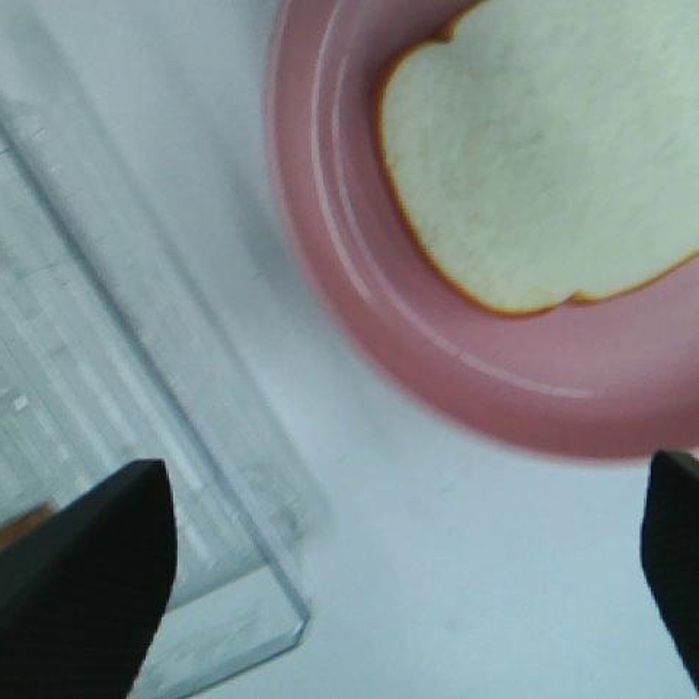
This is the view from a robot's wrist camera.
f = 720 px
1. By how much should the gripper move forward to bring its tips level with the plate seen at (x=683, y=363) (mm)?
126 mm
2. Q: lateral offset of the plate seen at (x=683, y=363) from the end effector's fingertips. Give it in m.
right 0.098 m
